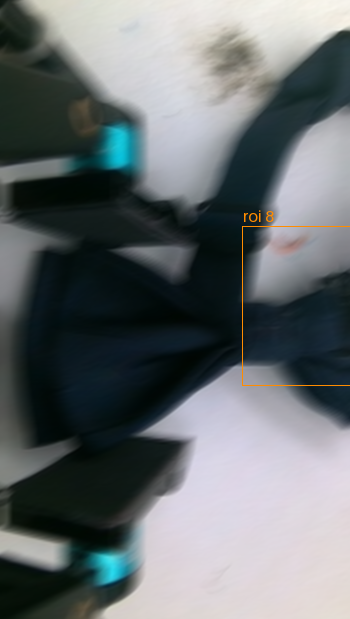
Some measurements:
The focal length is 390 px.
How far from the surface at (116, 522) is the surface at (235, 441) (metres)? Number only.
0.061
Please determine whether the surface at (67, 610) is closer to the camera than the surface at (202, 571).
Yes.
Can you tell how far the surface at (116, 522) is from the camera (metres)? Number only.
0.066
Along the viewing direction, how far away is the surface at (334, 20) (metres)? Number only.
0.126
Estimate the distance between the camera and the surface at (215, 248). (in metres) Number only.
0.092
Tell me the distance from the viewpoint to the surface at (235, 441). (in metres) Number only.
0.120
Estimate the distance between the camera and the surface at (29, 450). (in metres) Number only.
0.106
